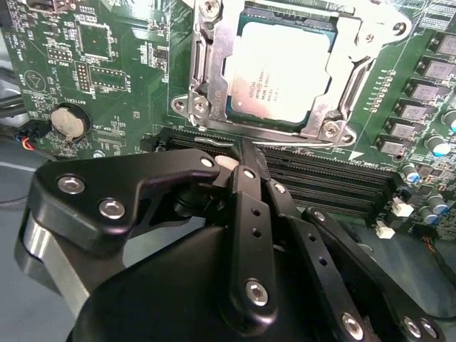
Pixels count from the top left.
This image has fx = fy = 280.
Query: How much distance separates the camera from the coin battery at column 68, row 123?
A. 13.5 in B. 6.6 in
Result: B.
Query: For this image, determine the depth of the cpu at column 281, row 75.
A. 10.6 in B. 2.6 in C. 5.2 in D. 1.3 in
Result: C.
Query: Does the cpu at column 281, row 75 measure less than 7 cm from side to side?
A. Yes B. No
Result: A.
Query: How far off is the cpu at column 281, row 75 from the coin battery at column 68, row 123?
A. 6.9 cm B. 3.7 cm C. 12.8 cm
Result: C.
